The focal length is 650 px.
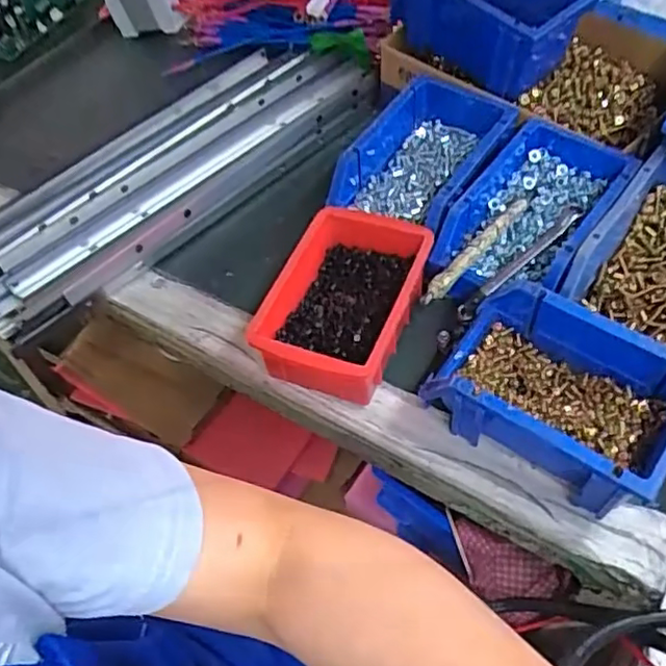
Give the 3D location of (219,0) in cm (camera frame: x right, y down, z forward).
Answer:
(-12.6, -37.1, 76.6)

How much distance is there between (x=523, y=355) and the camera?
0.473 metres

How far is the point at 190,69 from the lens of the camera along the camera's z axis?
72.5 centimetres

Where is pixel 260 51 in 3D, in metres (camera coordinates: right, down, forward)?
(-0.077, -0.305, 0.736)

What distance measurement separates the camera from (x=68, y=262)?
54.8 centimetres

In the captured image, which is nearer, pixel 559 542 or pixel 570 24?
pixel 559 542

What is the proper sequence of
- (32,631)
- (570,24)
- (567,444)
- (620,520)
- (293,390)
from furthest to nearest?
(570,24), (293,390), (620,520), (567,444), (32,631)

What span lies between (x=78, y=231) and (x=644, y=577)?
50.9cm

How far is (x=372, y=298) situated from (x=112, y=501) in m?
0.322

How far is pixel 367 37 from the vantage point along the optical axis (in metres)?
0.704

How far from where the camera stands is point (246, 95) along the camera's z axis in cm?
66.0

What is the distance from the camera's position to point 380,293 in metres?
0.527

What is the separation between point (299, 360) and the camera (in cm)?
44.7

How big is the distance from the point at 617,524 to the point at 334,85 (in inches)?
19.13

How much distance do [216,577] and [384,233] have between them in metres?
0.321

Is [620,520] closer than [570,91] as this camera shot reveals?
Yes

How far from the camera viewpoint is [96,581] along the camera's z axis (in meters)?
0.236

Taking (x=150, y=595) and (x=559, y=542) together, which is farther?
(x=559, y=542)

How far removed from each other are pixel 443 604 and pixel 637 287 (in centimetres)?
33.5

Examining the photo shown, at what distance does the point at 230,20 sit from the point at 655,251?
0.538m

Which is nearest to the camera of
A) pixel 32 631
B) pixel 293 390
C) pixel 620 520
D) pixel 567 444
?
pixel 32 631

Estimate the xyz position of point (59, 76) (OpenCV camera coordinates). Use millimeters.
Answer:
(-317, -297, 798)

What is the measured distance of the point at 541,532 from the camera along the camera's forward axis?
42.4cm
